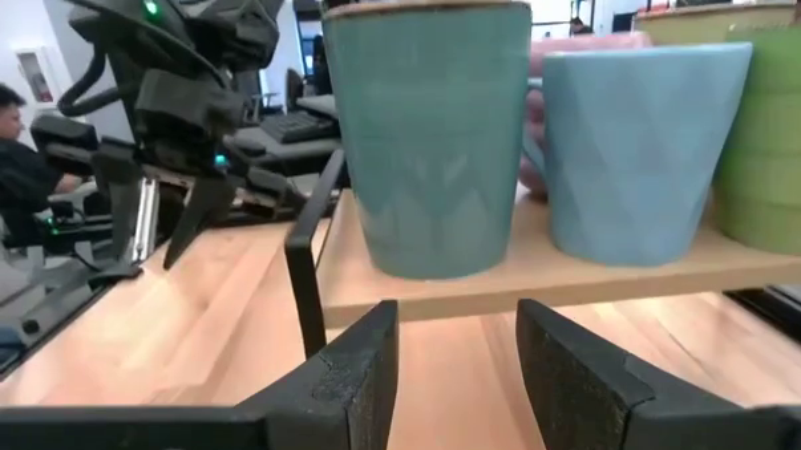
[request] Is the handle leftwards compared to the claw?
[reply] no
[request] Figure out whether the blue mug at (642, 104) lies left or right of the hand.
[reply] It's right for the blue mug at (642, 104).
[request] Relative to the gripper's current aim, how far over and up or down is the ribbed teal mug at (427, 59), in inches?
[reply] 0.3 inches to the left and 2.5 inches up to line up with the ribbed teal mug at (427, 59).
[request] Along the tool's pointing axis, how far past the tip is the handle, in inches?
[reply] 6.6 inches in the pointing direction.
[request] Is the ribbed teal mug at (427, 59) beyond where the jaws end up after a 2 inches advance along their pointing direction?
[reply] yes
[request] What distance along the pointing axis separates the jaws from the blue mug at (642, 104), in inches?
[reply] 3.7 inches.
[request] In the wrist camera's image, what's the vertical gap between the blue mug at (642, 104) and the gripper's pointing direction, in inches?
[reply] Looks like 1.8 inches up.
